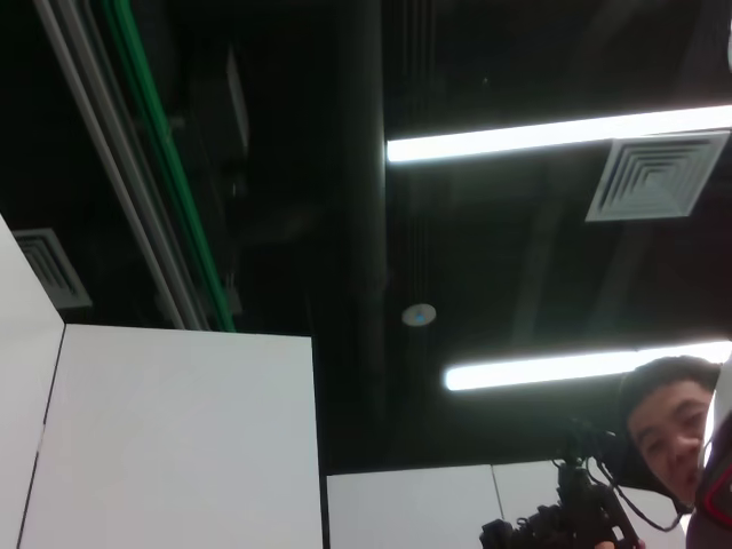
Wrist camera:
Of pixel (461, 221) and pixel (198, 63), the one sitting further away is pixel (461, 221).
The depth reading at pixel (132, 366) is 3.4 feet.
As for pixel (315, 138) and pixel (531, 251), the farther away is pixel (531, 251).
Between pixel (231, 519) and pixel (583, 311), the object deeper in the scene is pixel (583, 311).
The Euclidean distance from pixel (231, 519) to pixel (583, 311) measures 10.0 feet.
